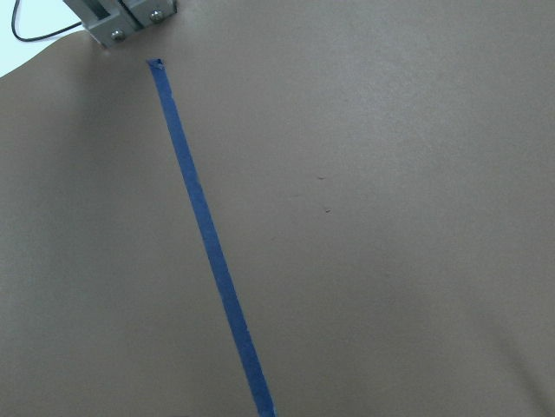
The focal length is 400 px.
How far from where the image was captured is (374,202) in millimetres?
237

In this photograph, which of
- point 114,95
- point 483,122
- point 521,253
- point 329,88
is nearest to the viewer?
point 521,253

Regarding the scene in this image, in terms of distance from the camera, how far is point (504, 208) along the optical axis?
8.71 inches

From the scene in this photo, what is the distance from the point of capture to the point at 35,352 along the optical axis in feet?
0.839

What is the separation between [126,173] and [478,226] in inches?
8.83

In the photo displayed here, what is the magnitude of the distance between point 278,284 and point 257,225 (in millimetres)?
39

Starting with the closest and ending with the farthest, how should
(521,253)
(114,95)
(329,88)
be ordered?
(521,253) < (329,88) < (114,95)

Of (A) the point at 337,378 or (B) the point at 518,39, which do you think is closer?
(A) the point at 337,378

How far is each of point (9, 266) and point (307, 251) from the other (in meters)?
0.207

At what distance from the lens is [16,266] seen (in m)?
0.275

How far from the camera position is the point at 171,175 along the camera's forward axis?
26.9 centimetres

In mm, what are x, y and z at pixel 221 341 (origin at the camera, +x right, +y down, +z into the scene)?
(-33, 78, 234)

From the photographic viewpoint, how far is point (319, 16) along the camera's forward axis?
28.0 centimetres

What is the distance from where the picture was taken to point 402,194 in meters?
0.234

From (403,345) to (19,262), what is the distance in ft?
0.836

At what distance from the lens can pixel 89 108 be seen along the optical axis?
29.8cm

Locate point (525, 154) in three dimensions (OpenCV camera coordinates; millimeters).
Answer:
(140, -30, 228)

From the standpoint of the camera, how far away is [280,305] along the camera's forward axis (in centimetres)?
23.2

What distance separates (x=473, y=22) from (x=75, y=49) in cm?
29.0

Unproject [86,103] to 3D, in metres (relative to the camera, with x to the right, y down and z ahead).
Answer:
(-0.144, -0.077, 0.299)

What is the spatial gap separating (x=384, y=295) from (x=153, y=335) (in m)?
0.139

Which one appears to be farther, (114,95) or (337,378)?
(114,95)

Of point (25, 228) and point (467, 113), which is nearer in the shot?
point (467, 113)
